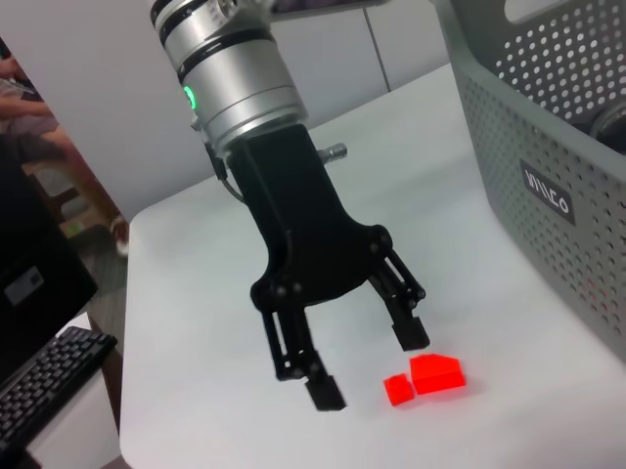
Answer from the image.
Prompt: What depth does the camera see the point at x=212, y=352 at?
Response: about 0.506 m

Prompt: Quick one: depth of the red block at x=427, y=377?
Response: about 0.385 m

Prompt: Camera-to-point at x=128, y=384 range?
Response: about 0.519 m

